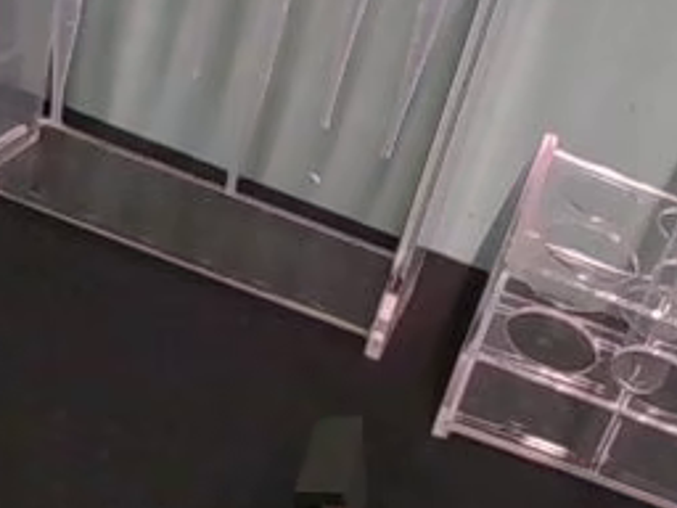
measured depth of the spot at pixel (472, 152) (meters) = 0.385
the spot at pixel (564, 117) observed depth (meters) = 0.364
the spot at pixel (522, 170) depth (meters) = 0.381
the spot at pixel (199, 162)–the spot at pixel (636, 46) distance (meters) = 0.175
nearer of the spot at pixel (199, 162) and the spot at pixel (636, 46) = spot at pixel (636, 46)
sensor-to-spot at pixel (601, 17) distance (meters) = 0.341
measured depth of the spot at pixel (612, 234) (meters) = 0.372
